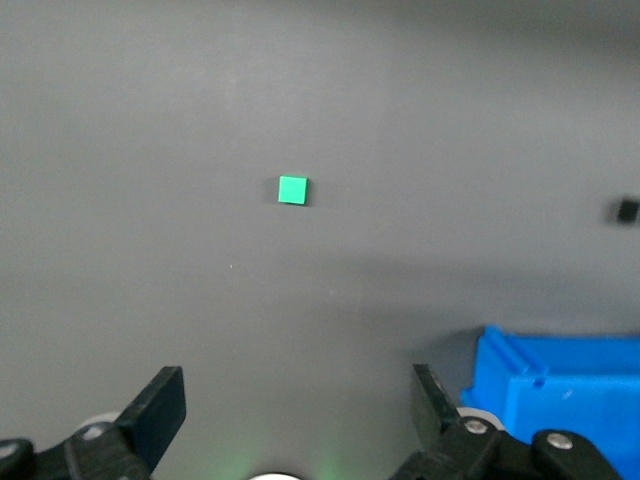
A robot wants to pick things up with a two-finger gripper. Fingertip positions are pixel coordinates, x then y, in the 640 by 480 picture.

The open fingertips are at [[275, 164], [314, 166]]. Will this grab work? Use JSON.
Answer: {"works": false, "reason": "misses"}

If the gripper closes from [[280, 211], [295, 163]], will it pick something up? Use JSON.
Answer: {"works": true}

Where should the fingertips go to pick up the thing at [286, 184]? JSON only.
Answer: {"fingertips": [[274, 187], [313, 190]]}

